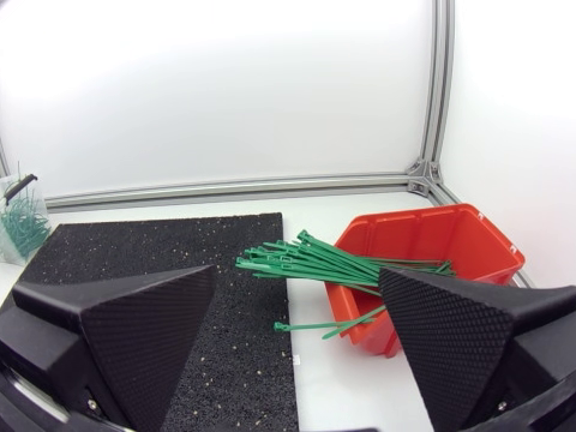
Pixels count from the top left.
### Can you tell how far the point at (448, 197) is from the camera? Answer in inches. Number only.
20.8

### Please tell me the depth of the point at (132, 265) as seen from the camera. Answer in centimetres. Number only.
42.7

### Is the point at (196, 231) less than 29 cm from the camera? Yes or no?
no

